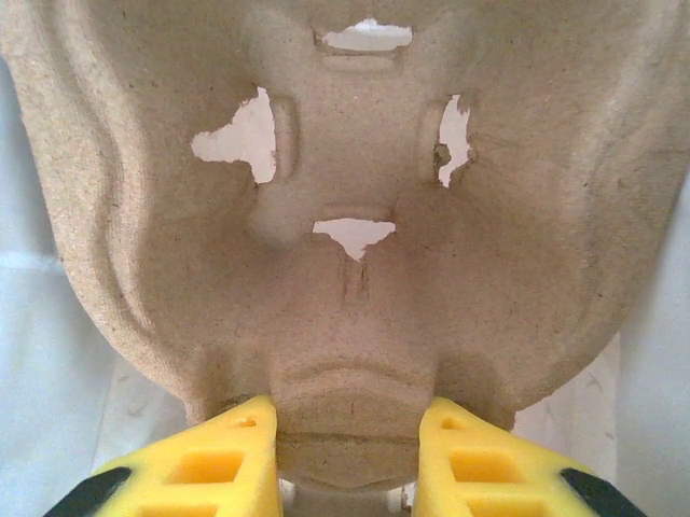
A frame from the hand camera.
Say whether the pulp carrier seen at [346, 215] is located less than 7 cm from the camera that shot this. True or false?
false
For this image, determine the depth of point [294, 330]. [cm] Just the number.
9.7
Please report the distance between the lens and point [191, 391]. [cm] Just the number.
9.4
